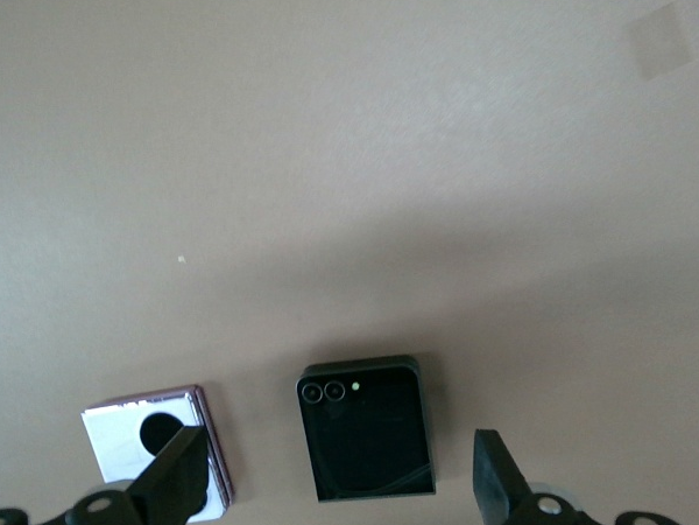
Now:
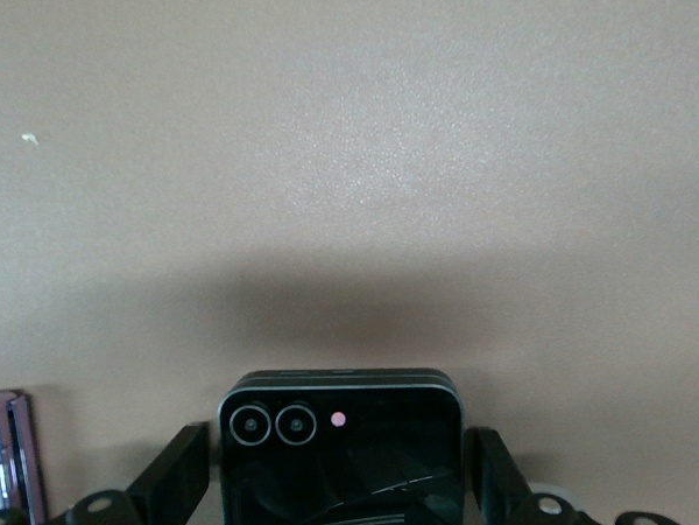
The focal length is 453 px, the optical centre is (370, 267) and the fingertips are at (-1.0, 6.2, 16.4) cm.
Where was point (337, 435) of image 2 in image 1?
[355, 395]
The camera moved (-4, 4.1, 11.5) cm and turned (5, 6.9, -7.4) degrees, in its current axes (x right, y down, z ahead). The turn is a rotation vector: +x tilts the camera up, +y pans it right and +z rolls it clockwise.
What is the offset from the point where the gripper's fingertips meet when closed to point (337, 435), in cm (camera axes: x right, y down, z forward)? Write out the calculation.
In image 1: (355, 395)
Lens distortion: small
Corrected for the turn = (355, 395) rotated by (-5, -6.9, 7.4) degrees = (279, 434)
Disparity in x = 279 − 337 = -58 px
Pixels from centre = 279 − 370 = -91 px
Depth = (focal length × move right − pixels from centre × move ahead) / disparity = (453 × (-4) − (-91) × 11.5) / (-58) = (-1812 − (-1046.5)) / (-58) = -765.5 / (-58) = 13.2 cm
Right of the camera = (x − centre x) × depth / focal length = (337 − 370) × 13.2 / 453 = -1.0 cm
Down from the camera = (y − centre y) × depth / focal length = (435 − 267) × 13.2 / 453 = 4.9 cm
From the fingertips = (right, down, depth) − fingertips = (-1.0, 4.9, 13.2) − (-1.0, 6.2, 16.4) = (0.0, -1.3, -3.2) cm
If I closed now, would that point be between the fingertips? maybe
